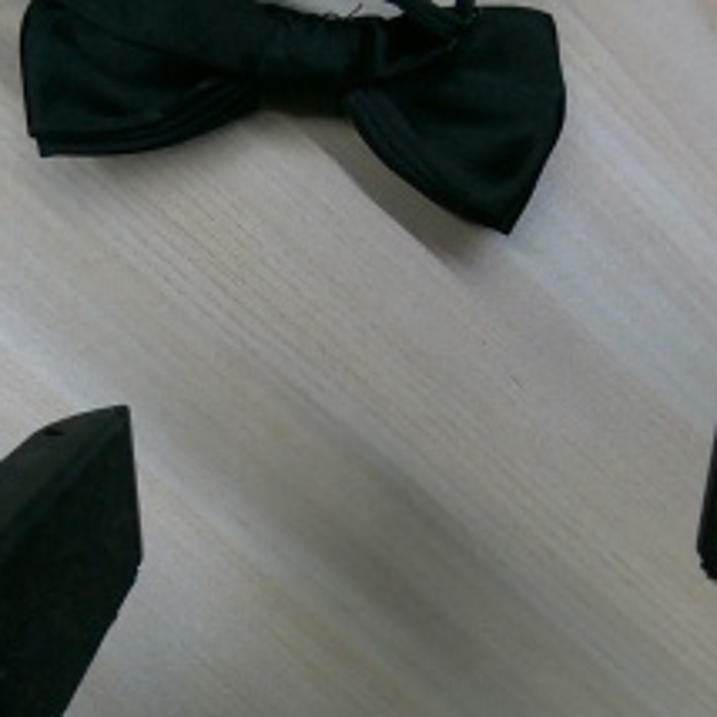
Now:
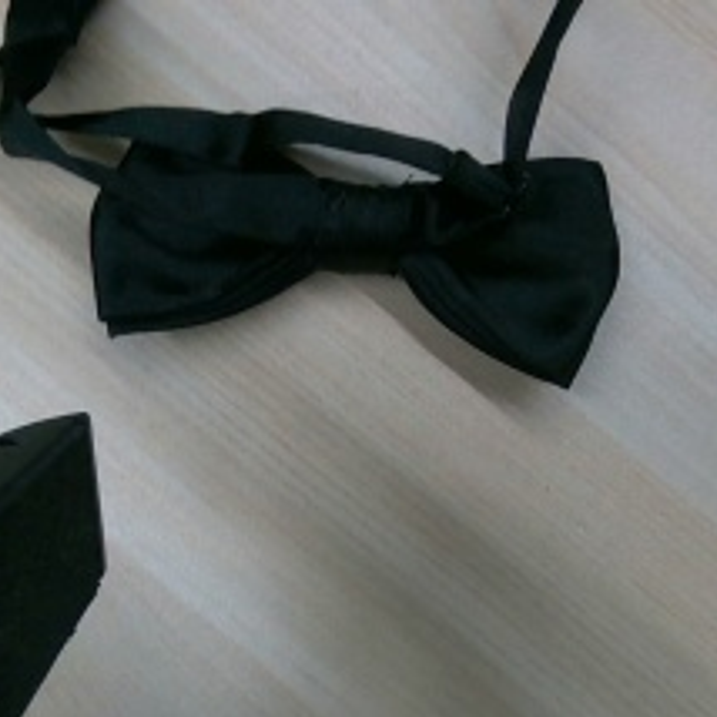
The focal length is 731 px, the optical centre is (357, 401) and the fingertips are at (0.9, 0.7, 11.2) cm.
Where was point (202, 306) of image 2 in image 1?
[140, 130]
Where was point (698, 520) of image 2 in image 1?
[633, 384]
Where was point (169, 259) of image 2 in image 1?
[104, 78]
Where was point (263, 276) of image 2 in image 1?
[203, 105]
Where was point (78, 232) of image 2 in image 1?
[7, 54]
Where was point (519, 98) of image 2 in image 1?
out of view
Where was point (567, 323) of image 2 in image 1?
[510, 167]
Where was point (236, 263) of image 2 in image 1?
[175, 88]
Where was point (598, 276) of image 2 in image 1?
[542, 120]
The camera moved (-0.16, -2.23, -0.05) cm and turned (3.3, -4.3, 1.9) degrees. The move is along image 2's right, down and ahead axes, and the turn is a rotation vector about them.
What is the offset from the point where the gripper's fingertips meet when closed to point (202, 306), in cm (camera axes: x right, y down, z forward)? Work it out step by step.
Same point in image 1: (140, 130)
Lens distortion: small
Without the rotation = (140, 130) rotated by (-3.3, 4.3, -1.9) degrees = (194, 188)
Shift in y = 188 - 306 = -118 px
Pixels from centre = 188 - 401 = -213 px
Depth = (focal length * move down - pixels from centre * move ahead) / shift = (731 * (-2.23) - (-213) * (-0.05)) / (-118) = (-1630.13 - 10.65) / (-118) = -1640.78 / (-118) = 13.9 cm
Right of the camera = (x - centre x) * depth / focal length = (202 - 357) * 13.9 / 731 = -2.9 cm
Down from the camera = (y - centre y) * depth / focal length = (306 - 401) * 13.9 / 731 = -1.8 cm
From the fingertips = (right, down, depth) - fingertips = (-2.9, -1.8, 13.9) - (0.9, 0.7, 11.2) = (-3.8, -2.5, 2.7) cm
Is that point where the fingertips would close? no
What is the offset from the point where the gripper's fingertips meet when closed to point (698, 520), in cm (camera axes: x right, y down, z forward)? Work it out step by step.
Same point in image 1: (633, 384)
Lens distortion: small
Without the rotation = (633, 384) rotated by (-3.3, 4.3, -1.9) degrees = (698, 416)
Shift in y = 416 - 520 = -104 px
Pixels from centre = 416 - 401 = 15 px
Depth = (focal length * move down - pixels from centre * move ahead) / shift = (731 * (-2.23) - 15 * (-0.05)) / (-104) = (-1630.13 - (-0.75)) / (-104) = -1629.38 / (-104) = 15.7 cm
Right of the camera = (x - centre x) * depth / focal length = (698 - 357) * 15.7 / 731 = 7.3 cm
Down from the camera = (y - centre y) * depth / focal length = (520 - 401) * 15.7 / 731 = 2.6 cm
From the fingertips = (right, down, depth) - fingertips = (7.3, 2.6, 15.7) - (0.9, 0.7, 11.2) = (6.4, 1.9, 4.5) cm
Is that point where the fingertips would close? no
